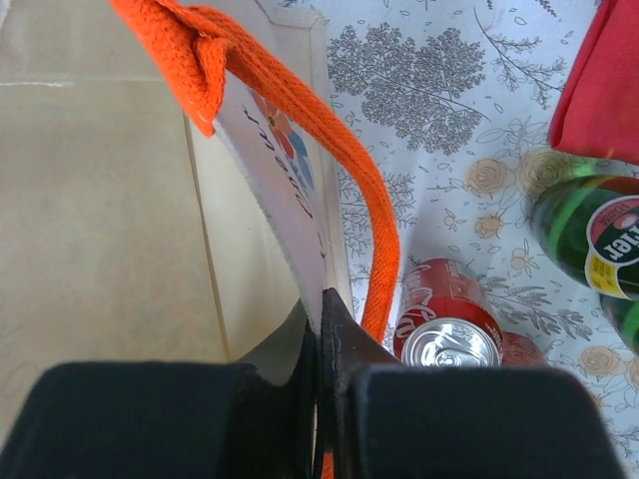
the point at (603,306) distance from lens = 296 millimetres
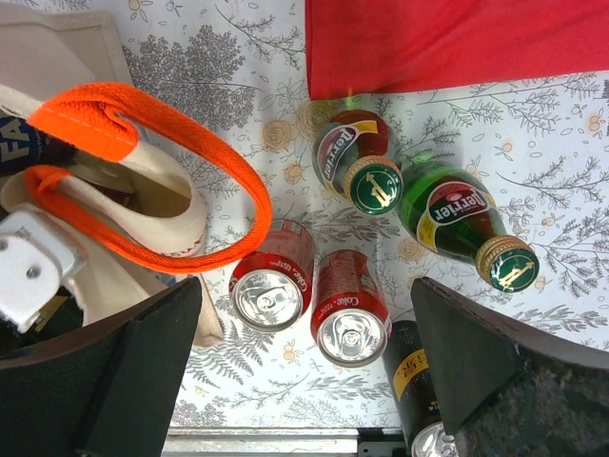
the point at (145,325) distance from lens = 99 millimetres
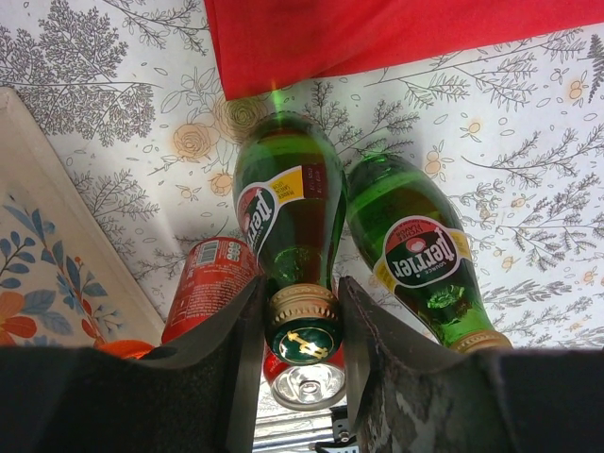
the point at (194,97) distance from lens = 258 millimetres
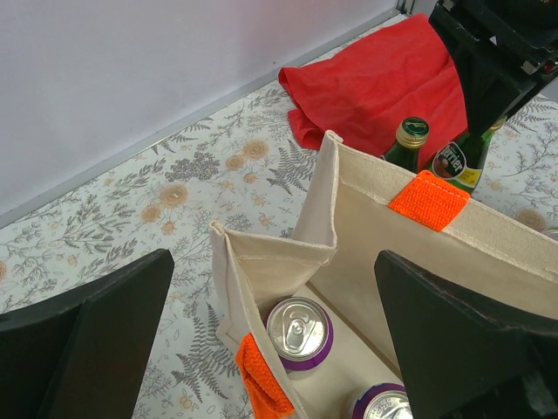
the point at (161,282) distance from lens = 136 millimetres
